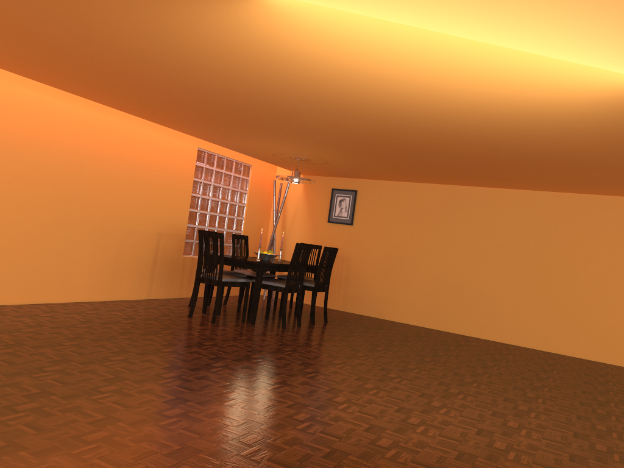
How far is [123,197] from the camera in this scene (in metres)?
5.25

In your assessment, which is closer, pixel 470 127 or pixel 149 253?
pixel 470 127

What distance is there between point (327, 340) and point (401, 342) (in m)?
0.84

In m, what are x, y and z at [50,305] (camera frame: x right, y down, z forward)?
(-2.21, 0.61, 4.57)

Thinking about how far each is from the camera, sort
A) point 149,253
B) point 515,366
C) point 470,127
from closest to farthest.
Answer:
point 470,127 → point 515,366 → point 149,253

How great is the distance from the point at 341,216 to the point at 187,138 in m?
2.22

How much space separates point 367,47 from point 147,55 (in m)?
1.27

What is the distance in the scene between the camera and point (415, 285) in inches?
256

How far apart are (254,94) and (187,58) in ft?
2.08

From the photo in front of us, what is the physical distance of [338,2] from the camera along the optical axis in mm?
1987

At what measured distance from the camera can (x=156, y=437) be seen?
2.09 m

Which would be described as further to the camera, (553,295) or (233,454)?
(553,295)

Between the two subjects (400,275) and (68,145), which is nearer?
(68,145)

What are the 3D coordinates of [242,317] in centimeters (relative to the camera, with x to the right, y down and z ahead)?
(-65, 79, 507)

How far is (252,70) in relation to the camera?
2.96 meters

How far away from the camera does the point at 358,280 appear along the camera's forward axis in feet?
22.5

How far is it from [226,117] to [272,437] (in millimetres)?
2729

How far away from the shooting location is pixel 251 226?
7197 mm

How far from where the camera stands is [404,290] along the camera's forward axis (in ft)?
21.5

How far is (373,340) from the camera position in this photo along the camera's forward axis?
498 cm

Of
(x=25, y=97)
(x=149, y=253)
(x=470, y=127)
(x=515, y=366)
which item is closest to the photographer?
(x=470, y=127)

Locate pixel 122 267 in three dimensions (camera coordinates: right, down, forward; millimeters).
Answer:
(-1874, 328, 5335)

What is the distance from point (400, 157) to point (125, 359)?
9.94 feet
